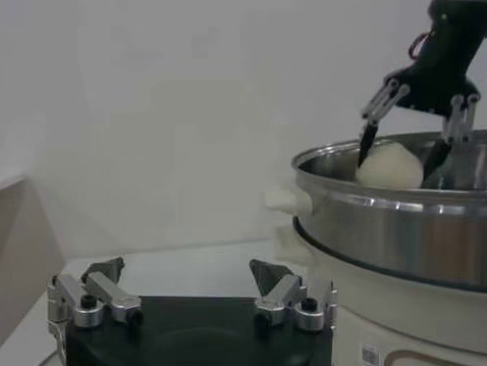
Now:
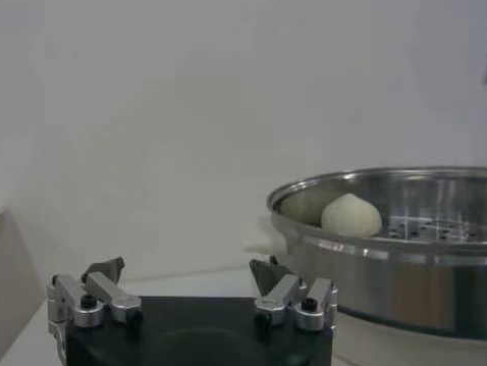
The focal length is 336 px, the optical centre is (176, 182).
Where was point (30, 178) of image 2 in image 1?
[49, 146]
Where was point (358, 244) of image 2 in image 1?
[389, 197]
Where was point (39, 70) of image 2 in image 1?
[59, 36]
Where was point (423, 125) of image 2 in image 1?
hidden
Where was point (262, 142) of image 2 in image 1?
[284, 111]
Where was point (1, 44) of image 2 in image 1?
[21, 9]
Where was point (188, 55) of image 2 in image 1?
[211, 20]
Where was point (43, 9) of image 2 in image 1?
out of view
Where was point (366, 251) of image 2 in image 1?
[399, 204]
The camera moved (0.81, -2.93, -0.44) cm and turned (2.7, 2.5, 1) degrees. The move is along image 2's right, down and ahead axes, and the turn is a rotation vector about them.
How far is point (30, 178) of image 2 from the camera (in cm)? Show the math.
Match in image 1: (49, 146)
Lens distortion: small
With the camera's turn undone = (49, 146) rotated by (-2.7, -2.5, -1) degrees = (32, 164)
Disparity in y = 164 - 178 = -14 px
Pixels from centre = 164 - 182 = -18 px
Depth = (focal length × move down - pixels from centre × move ahead) / disparity = (336 × (-2.93) - (-18) × (-0.44)) / (-14) = (-984.48 - 7.92) / (-14) = -992.4 / (-14) = 70.9 cm
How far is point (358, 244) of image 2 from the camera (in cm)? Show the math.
Match in image 1: (389, 197)
Lens distortion: small
With the camera's turn undone = (389, 197) rotated by (-2.7, -2.5, -1) degrees = (370, 209)
Disparity in y = 209 - 244 = -35 px
Pixels from centre = 209 - 182 = 27 px
Depth = (focal length × move down - pixels from centre × move ahead) / disparity = (336 × (-2.93) - 27 × (-0.44)) / (-35) = (-984.48 - (-11.88)) / (-35) = -972.6 / (-35) = 27.8 cm
